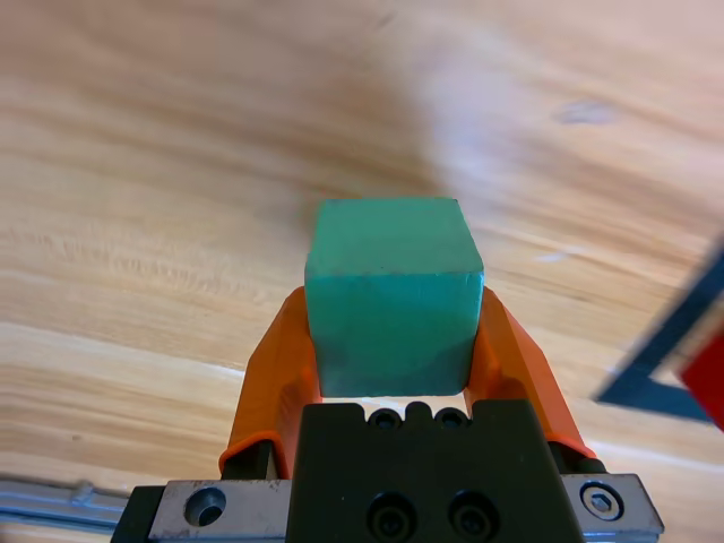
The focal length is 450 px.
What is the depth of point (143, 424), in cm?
22.1
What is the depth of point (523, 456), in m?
0.069
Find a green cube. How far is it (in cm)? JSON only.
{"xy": [393, 274], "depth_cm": 10.0}
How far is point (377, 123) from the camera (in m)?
0.146
